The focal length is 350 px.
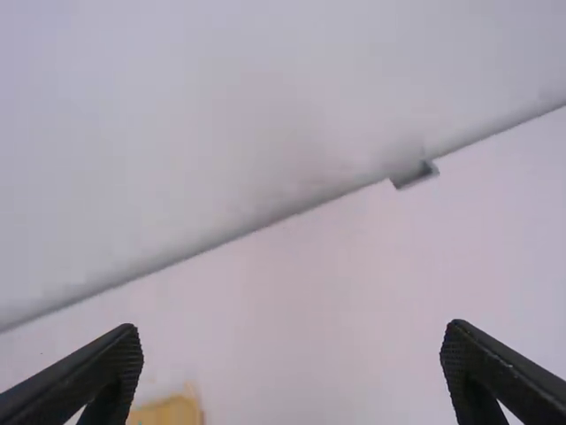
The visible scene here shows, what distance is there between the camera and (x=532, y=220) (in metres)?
0.398

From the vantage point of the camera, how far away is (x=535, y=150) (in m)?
0.461

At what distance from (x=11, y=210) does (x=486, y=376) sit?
1.684ft

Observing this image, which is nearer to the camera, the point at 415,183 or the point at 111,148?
the point at 111,148

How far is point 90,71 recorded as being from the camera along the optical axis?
1.098 ft

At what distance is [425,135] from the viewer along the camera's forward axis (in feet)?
1.625

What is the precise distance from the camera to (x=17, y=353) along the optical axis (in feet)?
1.619

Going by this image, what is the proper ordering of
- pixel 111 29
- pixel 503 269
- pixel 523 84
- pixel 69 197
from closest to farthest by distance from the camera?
pixel 111 29 → pixel 503 269 → pixel 69 197 → pixel 523 84

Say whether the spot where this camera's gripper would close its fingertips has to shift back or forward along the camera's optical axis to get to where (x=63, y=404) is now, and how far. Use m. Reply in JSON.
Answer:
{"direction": "back", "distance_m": 0.031}

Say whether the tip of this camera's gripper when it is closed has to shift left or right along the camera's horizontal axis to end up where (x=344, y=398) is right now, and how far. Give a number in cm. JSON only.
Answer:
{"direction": "right", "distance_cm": 5.2}

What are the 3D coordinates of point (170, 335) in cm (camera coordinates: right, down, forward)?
(-15.4, 15.2, 44.0)

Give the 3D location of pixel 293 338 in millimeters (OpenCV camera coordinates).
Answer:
(3, 139, 391)

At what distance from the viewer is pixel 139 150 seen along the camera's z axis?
0.404m

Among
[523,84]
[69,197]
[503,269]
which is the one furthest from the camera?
[523,84]

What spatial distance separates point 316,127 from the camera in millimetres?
443

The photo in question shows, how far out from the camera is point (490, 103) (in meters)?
0.484

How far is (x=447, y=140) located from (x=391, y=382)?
13.96 inches

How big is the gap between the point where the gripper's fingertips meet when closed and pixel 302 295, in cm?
33.5

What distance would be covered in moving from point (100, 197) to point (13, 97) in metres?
0.140

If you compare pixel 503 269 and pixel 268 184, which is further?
pixel 268 184

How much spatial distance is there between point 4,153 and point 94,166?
0.277ft

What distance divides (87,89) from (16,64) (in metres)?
0.058

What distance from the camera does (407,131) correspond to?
483 millimetres

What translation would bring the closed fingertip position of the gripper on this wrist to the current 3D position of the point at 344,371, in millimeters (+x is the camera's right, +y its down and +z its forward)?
(55, 125, 258)

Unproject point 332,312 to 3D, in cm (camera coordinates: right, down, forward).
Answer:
(4.8, 11.2, 39.7)

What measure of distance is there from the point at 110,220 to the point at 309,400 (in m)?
0.337
